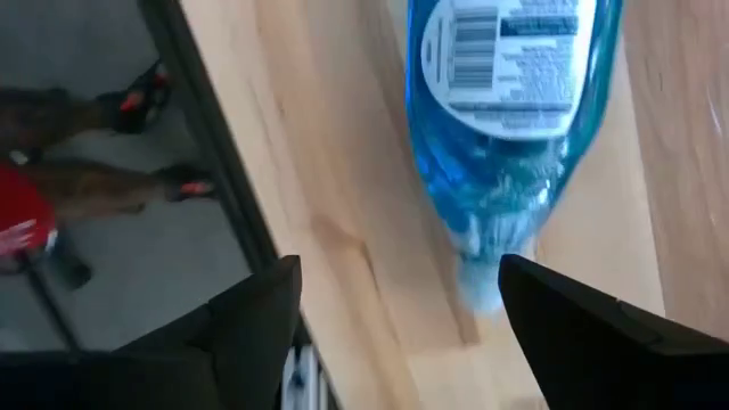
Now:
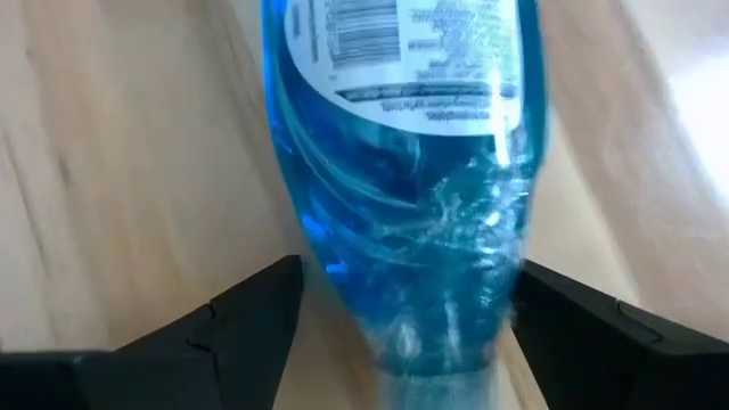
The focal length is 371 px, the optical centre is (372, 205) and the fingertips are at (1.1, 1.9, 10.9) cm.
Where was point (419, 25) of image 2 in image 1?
[507, 65]
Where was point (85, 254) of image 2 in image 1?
[293, 157]
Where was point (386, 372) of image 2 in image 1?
[458, 256]
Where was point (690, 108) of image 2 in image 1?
out of view
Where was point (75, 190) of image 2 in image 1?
[287, 122]
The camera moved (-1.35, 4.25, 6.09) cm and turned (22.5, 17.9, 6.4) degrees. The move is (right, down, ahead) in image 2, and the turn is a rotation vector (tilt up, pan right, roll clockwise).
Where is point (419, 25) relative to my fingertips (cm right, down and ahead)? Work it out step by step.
Same point in image 1: (507, 65)
Lens distortion: small
Corrected for the turn = (507, 65) rotated by (-22.5, -17.9, -6.4) degrees = (373, 215)
Parallax in y = 215 - 25 = 190 px
Pixels from centre = 215 - 205 = 10 px
Depth = (focal length · move down - pixels from centre · move ahead) / parallax = (371 · 4.25 - 10 · 6.09) / 190 = (1576.75 - 60.9) / 190 = 1515.85 / 190 = 8.0 cm
Right of the camera = (x - centre x) · depth / focal length = (419 - 372) · 8.0 / 371 = 1.0 cm
Down from the camera = (y - centre y) · depth / focal length = (25 - 205) · 8.0 / 371 = -3.9 cm
Offset = (right, down, depth) - fingertips = (1.0, -3.9, 8.0) - (1.1, 1.9, 10.9) = (-0.1, -5.8, -2.9) cm
Is that point where the fingertips would close? no
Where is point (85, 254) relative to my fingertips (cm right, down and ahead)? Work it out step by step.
Same point in image 1: (293, 157)
Lens distortion: small
Corrected for the turn = (293, 157) rotated by (-22.5, -17.9, -6.4) degrees = (155, 328)
Parallax in y = 328 - 254 = 74 px
Pixels from centre = 328 - 205 = 123 px
Depth = (focal length · move down - pixels from centre · move ahead) / parallax = (371 · 4.25 - 123 · 6.09) / 74 = (1576.75 - 749.07) / 74 = 827.68 / 74 = 11.2 cm
Right of the camera = (x - centre x) · depth / focal length = (85 - 372) · 11.2 / 371 = -8.7 cm
Down from the camera = (y - centre y) · depth / focal length = (254 - 205) · 11.2 / 371 = 1.5 cm
Offset = (right, down, depth) - fingertips = (-8.7, 1.5, 11.2) - (1.1, 1.9, 10.9) = (-9.8, -0.4, 0.3) cm
Is that point where the fingertips would close? no
